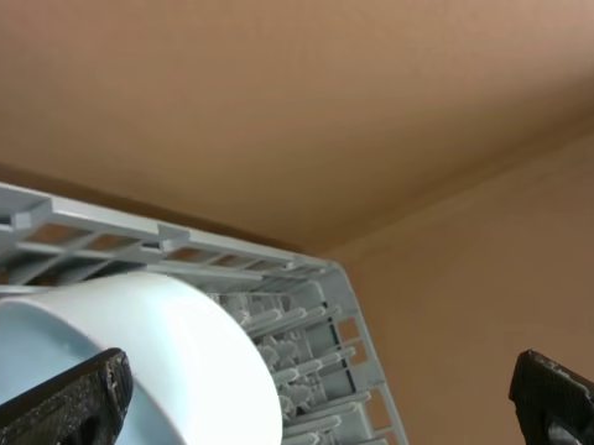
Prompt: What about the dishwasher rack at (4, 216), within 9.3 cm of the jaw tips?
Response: nope

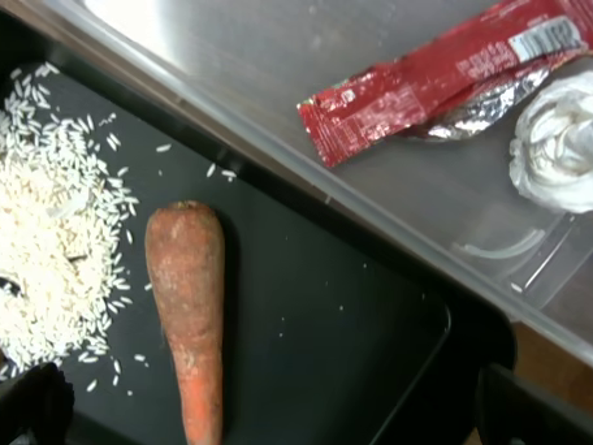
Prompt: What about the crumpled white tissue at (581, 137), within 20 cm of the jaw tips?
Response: yep

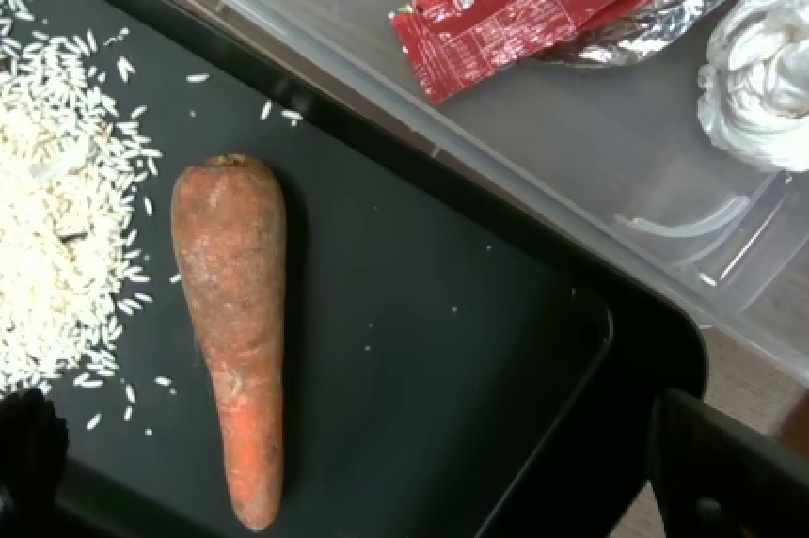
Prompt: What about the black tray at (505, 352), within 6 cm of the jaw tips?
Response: nope

